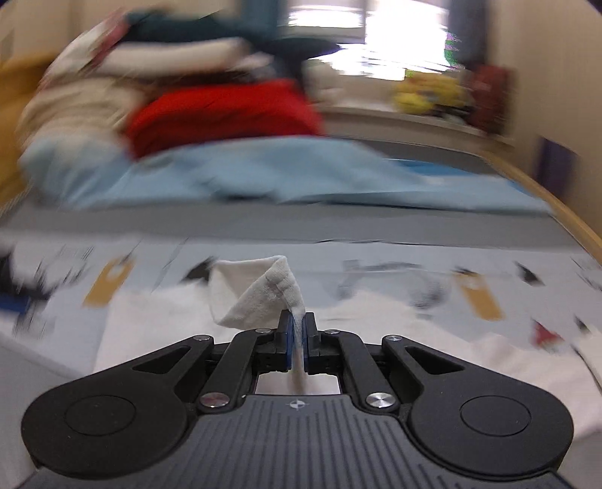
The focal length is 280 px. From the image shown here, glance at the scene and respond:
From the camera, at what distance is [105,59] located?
0.597 metres

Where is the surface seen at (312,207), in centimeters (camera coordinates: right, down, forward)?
(2.9, -9.6, 59.5)

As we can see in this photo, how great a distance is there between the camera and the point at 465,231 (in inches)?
20.94

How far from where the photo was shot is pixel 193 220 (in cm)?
55.4

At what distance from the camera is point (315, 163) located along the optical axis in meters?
0.613

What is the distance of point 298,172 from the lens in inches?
24.53

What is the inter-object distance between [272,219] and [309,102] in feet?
1.527

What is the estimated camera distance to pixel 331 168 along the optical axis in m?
0.607

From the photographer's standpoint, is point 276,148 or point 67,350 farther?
point 276,148

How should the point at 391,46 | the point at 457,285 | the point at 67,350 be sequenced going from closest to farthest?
the point at 67,350 → the point at 457,285 → the point at 391,46

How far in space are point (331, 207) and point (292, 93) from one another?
1.284 ft

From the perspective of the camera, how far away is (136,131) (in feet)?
2.048

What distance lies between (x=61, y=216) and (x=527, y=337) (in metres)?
1.067

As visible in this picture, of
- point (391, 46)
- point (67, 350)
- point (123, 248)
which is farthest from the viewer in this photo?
point (391, 46)

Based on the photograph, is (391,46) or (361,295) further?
(391,46)

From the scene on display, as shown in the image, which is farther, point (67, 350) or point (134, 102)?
point (134, 102)

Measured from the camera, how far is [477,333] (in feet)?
1.043

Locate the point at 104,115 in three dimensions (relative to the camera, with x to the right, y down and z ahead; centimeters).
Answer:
(-59.0, -42.0, 63.4)

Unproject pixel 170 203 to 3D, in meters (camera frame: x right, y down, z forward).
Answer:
(-0.304, -0.118, 0.618)

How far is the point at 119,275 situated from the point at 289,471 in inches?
18.55

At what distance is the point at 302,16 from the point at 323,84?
0.984 meters

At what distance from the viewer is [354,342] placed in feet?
0.299

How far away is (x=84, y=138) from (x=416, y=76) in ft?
4.527
